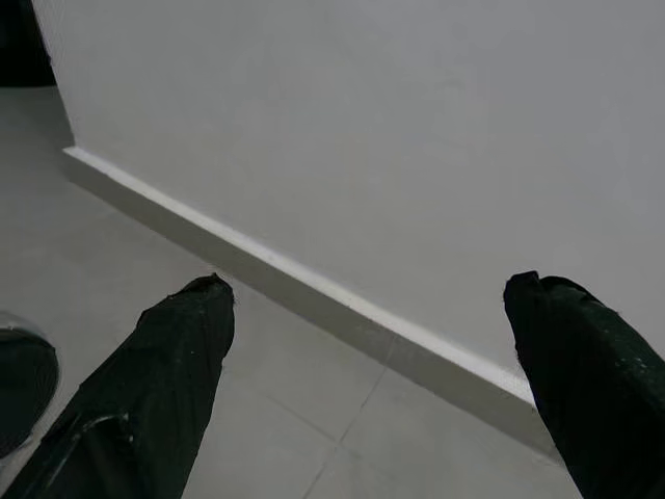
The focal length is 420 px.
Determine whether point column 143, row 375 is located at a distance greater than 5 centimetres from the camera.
yes
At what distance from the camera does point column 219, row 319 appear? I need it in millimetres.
about 92 millimetres
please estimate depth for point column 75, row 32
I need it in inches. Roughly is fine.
about 29 inches
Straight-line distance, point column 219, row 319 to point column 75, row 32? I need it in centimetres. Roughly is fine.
about 87 centimetres
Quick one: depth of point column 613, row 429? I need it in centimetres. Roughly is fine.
about 7 centimetres
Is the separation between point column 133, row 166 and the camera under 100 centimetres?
yes
